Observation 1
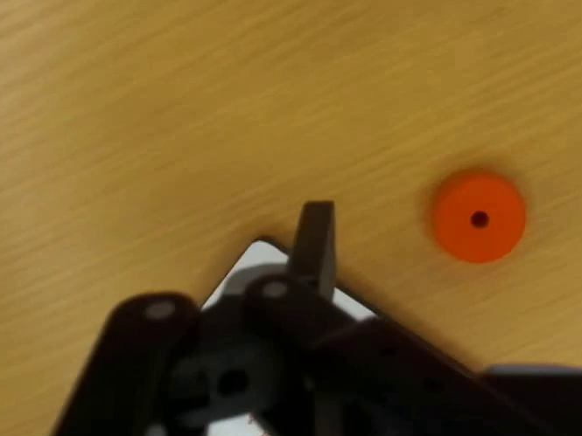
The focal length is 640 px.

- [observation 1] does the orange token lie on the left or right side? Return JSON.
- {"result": "right"}
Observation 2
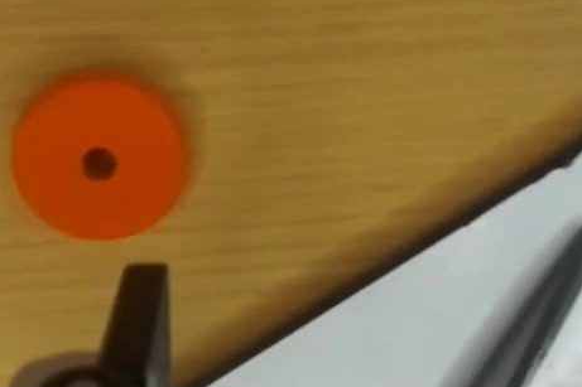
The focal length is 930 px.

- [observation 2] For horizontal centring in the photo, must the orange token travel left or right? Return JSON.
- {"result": "right"}
